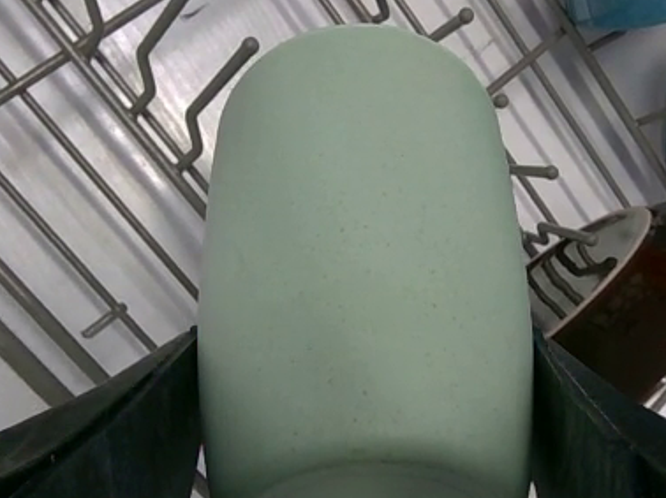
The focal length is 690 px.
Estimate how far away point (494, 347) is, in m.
0.118
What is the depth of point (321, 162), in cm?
13.0
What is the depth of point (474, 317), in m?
0.118
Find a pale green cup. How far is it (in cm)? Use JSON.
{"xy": [365, 328], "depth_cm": 11.1}
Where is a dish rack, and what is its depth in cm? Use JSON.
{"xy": [41, 13], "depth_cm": 25.2}
